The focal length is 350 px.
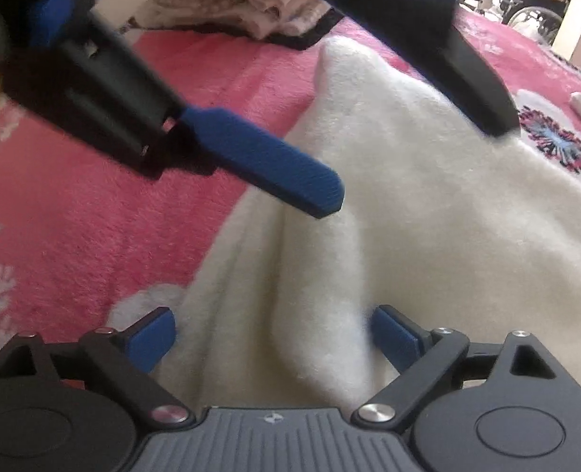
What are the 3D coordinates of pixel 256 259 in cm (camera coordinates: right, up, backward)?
(-1.5, -1.1, -16.2)

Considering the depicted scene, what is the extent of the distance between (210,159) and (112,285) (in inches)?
4.11

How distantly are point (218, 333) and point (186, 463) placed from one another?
101mm

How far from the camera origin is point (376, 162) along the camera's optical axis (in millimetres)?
176

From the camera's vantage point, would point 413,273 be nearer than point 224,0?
Yes

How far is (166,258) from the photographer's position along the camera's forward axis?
178 mm

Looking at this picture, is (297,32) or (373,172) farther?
(297,32)

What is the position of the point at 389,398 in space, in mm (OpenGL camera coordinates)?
(19, -32, -62)

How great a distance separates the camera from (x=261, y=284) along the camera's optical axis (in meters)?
0.153

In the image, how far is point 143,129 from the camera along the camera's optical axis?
9.1 cm

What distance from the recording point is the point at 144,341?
104 mm

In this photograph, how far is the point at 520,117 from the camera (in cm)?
32.7

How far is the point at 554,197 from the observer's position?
0.197 metres

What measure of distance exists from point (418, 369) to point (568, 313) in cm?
15.0

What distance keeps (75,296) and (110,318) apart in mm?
25

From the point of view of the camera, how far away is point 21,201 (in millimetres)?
186

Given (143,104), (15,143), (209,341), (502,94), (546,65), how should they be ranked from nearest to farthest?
(502,94)
(143,104)
(209,341)
(15,143)
(546,65)
